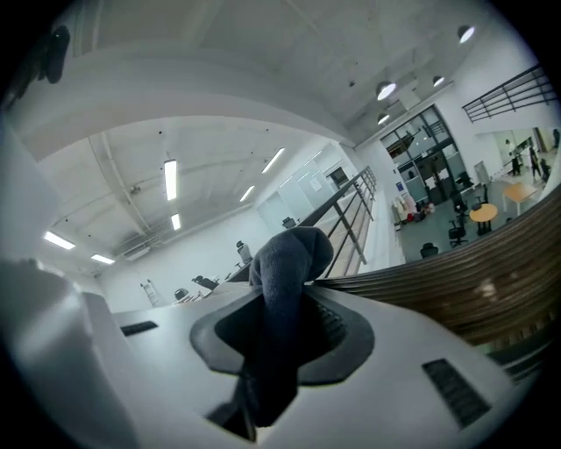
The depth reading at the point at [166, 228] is 4.43 metres.
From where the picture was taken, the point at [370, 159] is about 5.77 metres away.
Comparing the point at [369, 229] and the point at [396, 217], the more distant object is the point at [396, 217].
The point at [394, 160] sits 5.22 metres from the camera.
